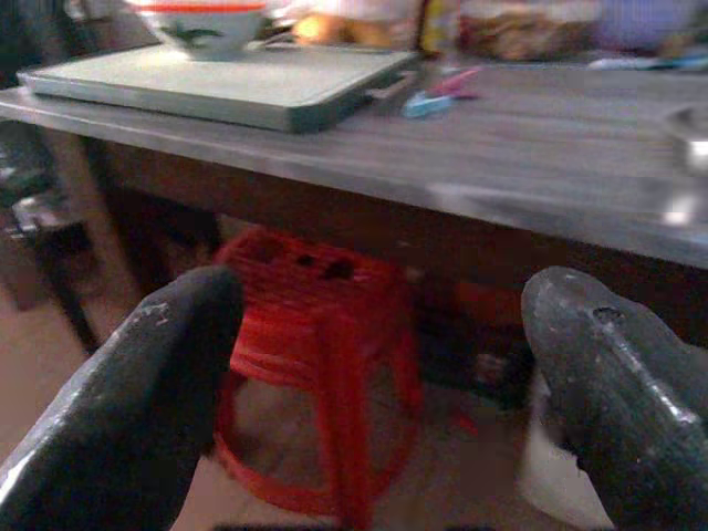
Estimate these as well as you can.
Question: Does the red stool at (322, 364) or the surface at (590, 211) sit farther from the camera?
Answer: The red stool at (322, 364).

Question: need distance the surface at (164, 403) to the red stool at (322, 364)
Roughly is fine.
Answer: Roughly 47 cm.

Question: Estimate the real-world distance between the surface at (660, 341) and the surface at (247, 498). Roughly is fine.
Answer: Roughly 87 cm.

